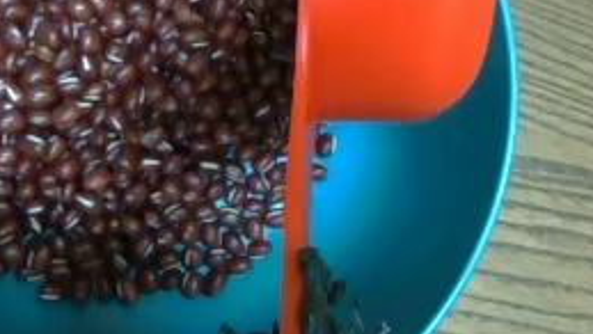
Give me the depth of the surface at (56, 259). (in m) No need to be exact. The z-distance from the camera to the surface at (56, 259) is 0.20 m.
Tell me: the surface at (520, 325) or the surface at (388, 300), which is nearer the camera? Between the surface at (520, 325) and the surface at (388, 300), the one closer to the camera is the surface at (388, 300).
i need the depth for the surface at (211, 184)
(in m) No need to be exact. Along the camera's viewing axis, the surface at (211, 184) is 0.21 m out.
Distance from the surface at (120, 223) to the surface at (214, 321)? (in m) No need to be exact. The distance of the surface at (214, 321) from the surface at (120, 223) is about 0.04 m.
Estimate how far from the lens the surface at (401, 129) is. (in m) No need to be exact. The camera is separated from the surface at (401, 129) by 0.21 m.
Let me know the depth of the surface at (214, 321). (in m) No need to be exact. Seen from the camera, the surface at (214, 321) lies at a depth of 0.21 m.
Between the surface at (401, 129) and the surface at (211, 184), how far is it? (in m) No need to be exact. Going straight from the surface at (211, 184) to the surface at (401, 129) covers 0.06 m.
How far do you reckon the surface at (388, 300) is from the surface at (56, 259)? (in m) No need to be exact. The straight-line distance between the surface at (388, 300) and the surface at (56, 259) is 0.09 m.
